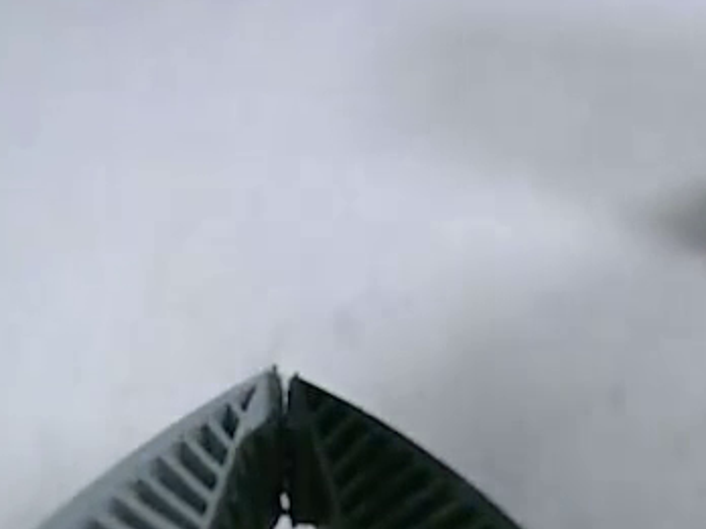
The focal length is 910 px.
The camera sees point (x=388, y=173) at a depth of 31.7 centimeters.
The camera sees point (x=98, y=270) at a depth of 30.4 centimeters.
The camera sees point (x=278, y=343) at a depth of 27.5 centimeters.
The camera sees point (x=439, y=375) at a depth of 26.1 centimeters.
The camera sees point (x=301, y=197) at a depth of 31.4 centimeters.
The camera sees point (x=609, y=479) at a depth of 23.6 centimeters.
